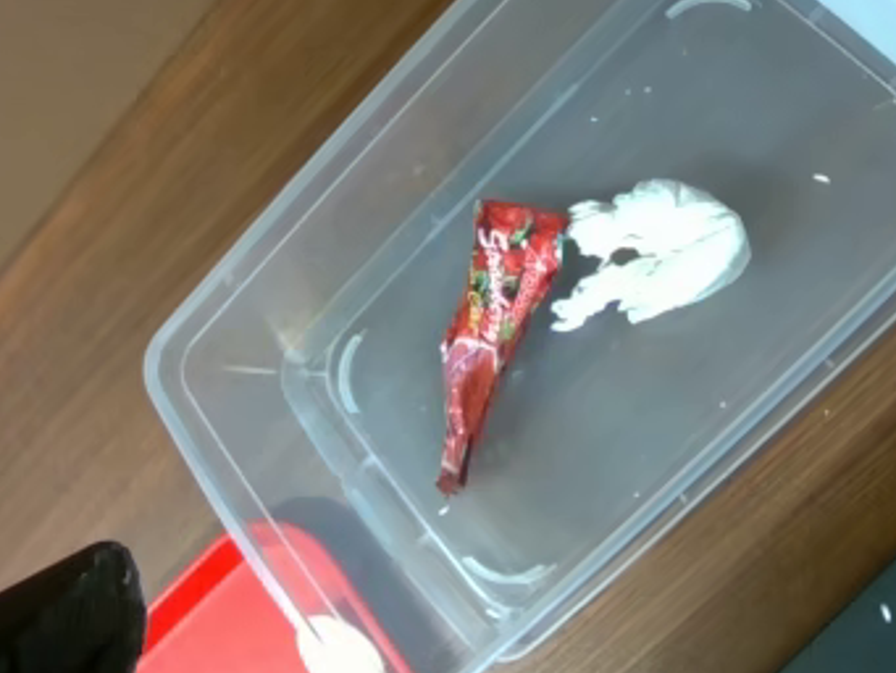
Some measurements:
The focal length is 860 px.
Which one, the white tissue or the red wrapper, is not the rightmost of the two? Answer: the red wrapper
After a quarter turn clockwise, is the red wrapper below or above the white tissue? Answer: above
